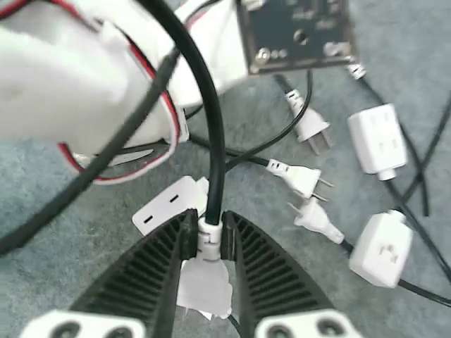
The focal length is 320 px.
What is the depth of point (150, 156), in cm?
23.5
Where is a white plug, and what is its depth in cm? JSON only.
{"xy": [379, 255], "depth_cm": 23.0}
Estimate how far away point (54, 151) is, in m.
0.226
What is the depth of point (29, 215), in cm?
21.8
